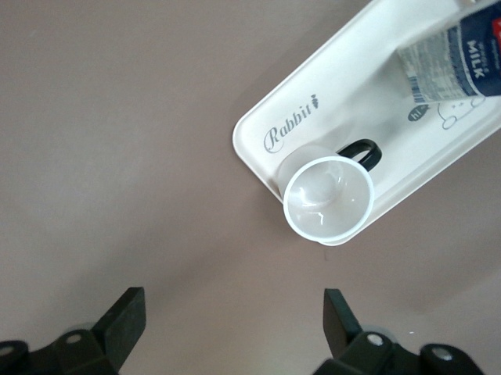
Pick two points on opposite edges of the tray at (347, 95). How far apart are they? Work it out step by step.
Actual span ~ 22.2 cm
Edge pixels: (324, 44), (426, 182)
Span in pixels = sqrt((426 - 324)**2 + (182 - 44)**2) = 172 px
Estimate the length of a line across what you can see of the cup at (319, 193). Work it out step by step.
Actual span ~ 9.5 cm
Edge pixels: (282, 197), (373, 188)
Span in pixels = sqrt((373 - 282)**2 + (197 - 188)**2) = 91 px
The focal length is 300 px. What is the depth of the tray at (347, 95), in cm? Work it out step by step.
Depth = focal length * actual span / span in pixels = 300 * 22.2 / 172 = 38.7 cm
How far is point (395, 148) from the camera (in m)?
0.389
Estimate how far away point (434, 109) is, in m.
0.374
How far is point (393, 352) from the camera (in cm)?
10.0
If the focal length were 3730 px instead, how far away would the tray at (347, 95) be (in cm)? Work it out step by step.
Depth = focal length * actual span / span in pixels = 3730 * 22.2 / 172 = 481.4 cm
